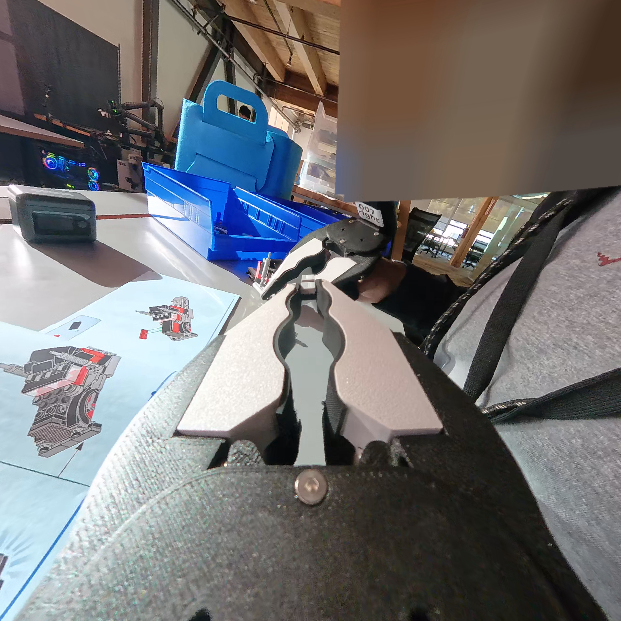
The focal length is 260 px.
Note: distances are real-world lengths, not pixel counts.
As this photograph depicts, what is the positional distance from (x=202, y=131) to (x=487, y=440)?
2.991 feet

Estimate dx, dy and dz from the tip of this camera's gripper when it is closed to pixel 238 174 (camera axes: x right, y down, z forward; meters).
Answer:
(-0.208, -0.374, 0.597)

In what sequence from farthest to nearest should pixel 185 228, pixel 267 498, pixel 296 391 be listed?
pixel 185 228 > pixel 296 391 > pixel 267 498

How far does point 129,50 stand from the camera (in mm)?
3705

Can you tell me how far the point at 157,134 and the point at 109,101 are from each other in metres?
0.543

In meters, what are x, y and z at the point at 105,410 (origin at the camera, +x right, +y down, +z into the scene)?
(-0.116, 0.056, 0.147)

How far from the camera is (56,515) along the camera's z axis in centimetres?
11.9

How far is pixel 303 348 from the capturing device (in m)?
0.315

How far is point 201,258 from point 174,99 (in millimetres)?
6032

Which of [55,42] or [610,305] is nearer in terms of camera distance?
[610,305]

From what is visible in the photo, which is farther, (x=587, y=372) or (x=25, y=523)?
(x=587, y=372)

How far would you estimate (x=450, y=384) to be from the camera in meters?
0.076

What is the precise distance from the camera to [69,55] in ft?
9.958

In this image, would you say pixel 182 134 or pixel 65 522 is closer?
pixel 65 522

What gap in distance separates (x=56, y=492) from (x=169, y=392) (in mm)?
113

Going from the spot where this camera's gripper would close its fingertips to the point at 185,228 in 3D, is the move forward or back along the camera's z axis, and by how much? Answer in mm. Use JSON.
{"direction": "forward", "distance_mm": 335}

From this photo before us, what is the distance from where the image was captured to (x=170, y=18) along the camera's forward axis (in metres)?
4.118

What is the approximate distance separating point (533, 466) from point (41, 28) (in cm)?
501.5

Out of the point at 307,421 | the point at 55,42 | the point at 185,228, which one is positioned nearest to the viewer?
the point at 307,421

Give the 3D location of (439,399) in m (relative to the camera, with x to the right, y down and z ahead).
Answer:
(0.035, 0.024, 0.071)

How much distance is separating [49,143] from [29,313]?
12.289 feet

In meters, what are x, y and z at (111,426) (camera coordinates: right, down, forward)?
(-0.109, 0.064, 0.143)

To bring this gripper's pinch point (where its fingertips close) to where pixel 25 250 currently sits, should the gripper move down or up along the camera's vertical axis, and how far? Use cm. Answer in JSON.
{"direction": "up", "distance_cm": 5.5}

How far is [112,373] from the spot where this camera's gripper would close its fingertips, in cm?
13.6

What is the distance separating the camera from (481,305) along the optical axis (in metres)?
0.270

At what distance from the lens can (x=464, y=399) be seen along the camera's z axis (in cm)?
7.1

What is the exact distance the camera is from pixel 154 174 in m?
0.521
